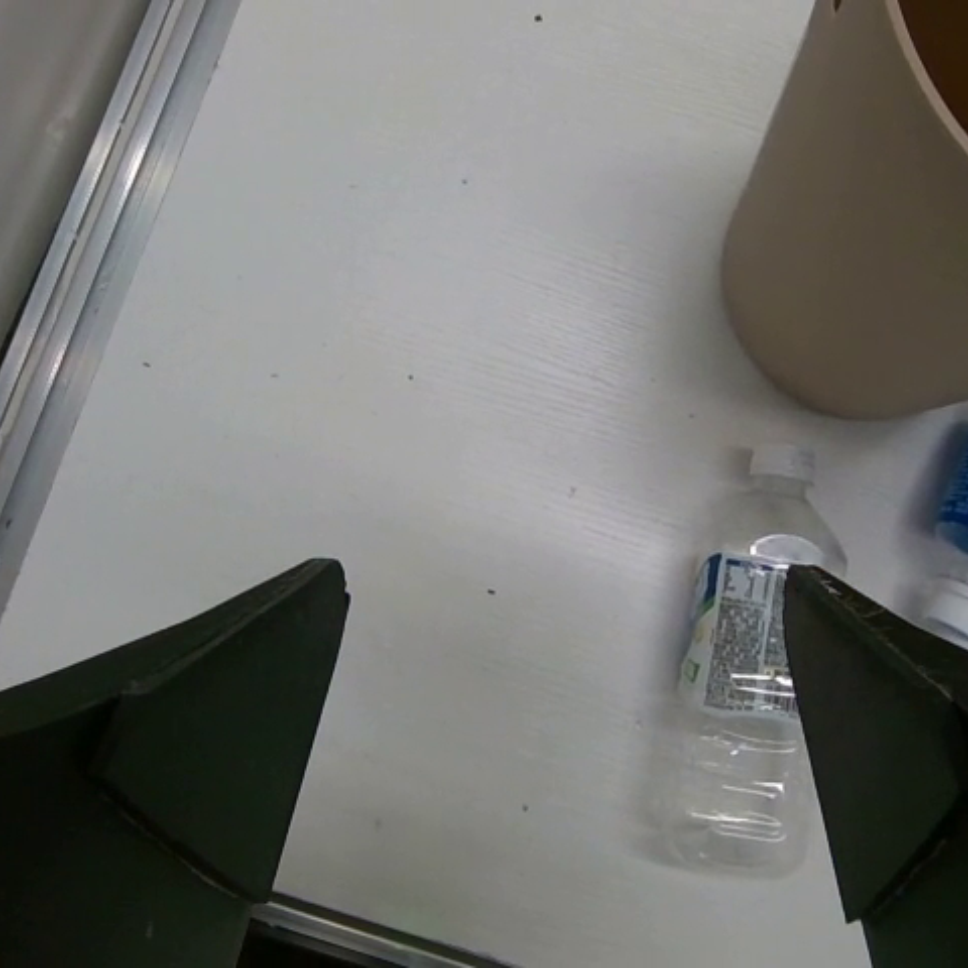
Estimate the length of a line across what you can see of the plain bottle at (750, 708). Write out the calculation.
Physical size ~ 21.9 cm
Edges: (729, 870), (785, 446)
Size in the image = sqrt((785 - 729)**2 + (870 - 446)**2) = 428 px
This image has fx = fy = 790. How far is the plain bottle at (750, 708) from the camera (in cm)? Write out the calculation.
Distance from the camera = focal length * physical size / size in the image = 790 * 21.9 / 428 = 40.4 cm
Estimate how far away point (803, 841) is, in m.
0.407
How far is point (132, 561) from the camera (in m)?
0.403
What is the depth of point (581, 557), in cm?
41.3
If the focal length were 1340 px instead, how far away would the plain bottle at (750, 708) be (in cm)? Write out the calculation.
Distance from the camera = focal length * physical size / size in the image = 1340 * 21.9 / 428 = 68.6 cm
